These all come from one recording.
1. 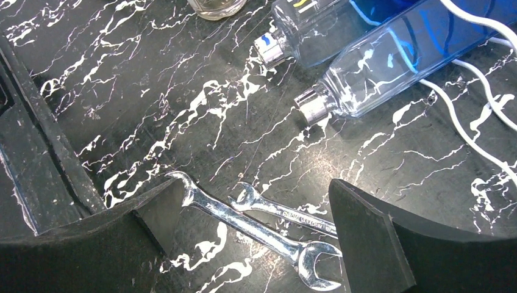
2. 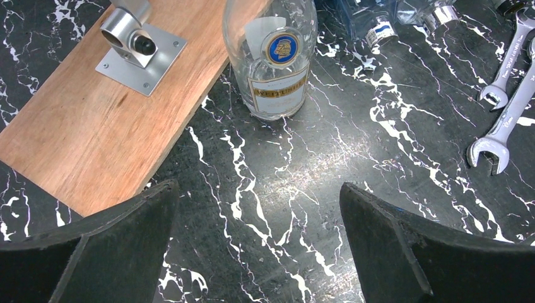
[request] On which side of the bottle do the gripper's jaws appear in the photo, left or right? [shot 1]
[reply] Left.
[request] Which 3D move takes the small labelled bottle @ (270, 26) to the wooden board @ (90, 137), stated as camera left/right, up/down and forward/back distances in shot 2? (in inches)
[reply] Left by 9.3 in, then down by 3.1 in, then forward by 5.6 in.
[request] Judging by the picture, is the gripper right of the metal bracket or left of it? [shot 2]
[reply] Right.
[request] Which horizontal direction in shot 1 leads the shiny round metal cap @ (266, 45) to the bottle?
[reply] Right.
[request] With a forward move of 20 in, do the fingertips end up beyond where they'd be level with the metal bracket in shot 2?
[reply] Yes.
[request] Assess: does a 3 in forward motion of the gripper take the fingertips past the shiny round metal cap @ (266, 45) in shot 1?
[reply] No.
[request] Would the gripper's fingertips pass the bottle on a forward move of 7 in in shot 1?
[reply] Yes.
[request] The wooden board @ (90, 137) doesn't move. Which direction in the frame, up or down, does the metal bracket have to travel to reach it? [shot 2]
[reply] Down.
